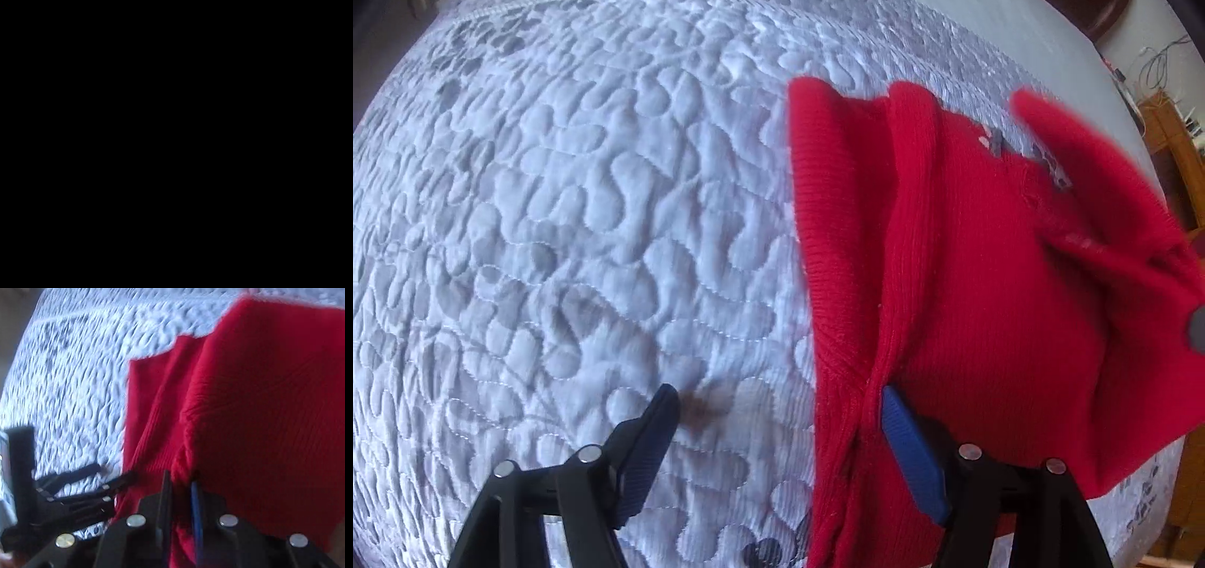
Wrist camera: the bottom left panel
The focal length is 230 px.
Between the point at (x=1, y=326) and the point at (x=311, y=511), the nearer to the camera turns out to be the point at (x=311, y=511).
Out of the point at (x=242, y=554) and the point at (x=173, y=419), the one further from the camera is the point at (x=173, y=419).
The point at (x=53, y=312) sits 50.2 cm from the camera.
The point at (x=175, y=386) has a depth from the camera of 27.2 cm.
